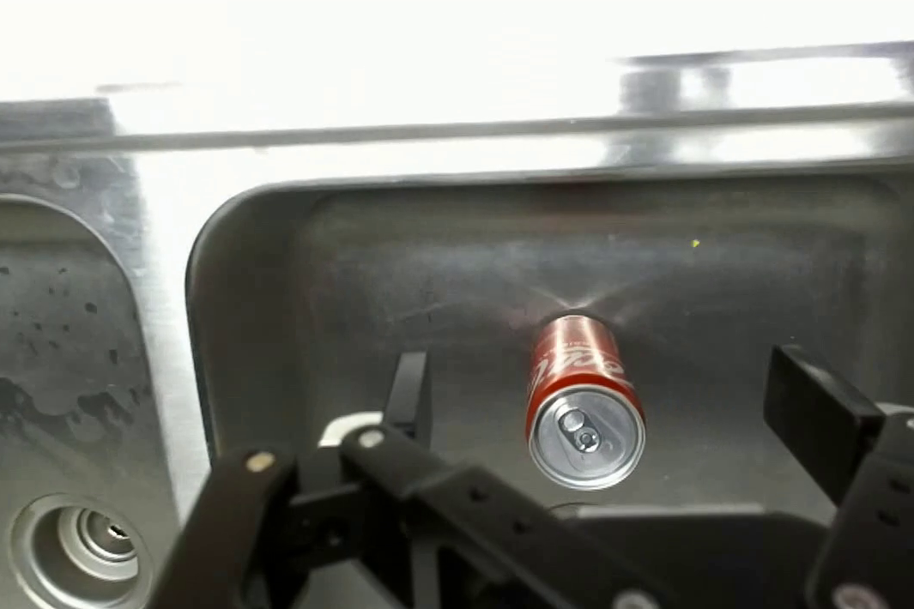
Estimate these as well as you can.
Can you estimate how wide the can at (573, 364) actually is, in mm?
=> approximately 51 mm
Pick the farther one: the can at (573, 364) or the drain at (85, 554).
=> the drain
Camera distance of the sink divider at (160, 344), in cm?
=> approximately 27.4 cm
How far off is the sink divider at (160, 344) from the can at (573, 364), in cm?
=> approximately 18.7 cm
